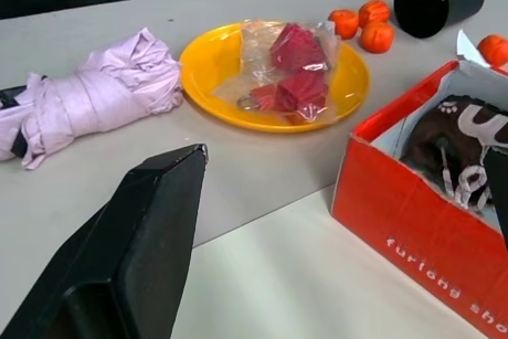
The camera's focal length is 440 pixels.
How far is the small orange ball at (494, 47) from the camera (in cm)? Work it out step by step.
Actual span ≈ 4.0 cm
Edge pixels: (485, 38), (507, 61)
Apparent span = √((507 - 485)² + (61 - 38)²) = 32 px
Depth = focal length × actual span / apparent span = 440 × 4.0 / 32 = 55.0 cm
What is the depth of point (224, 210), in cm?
32.9
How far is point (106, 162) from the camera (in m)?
0.351
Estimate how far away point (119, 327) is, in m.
0.063
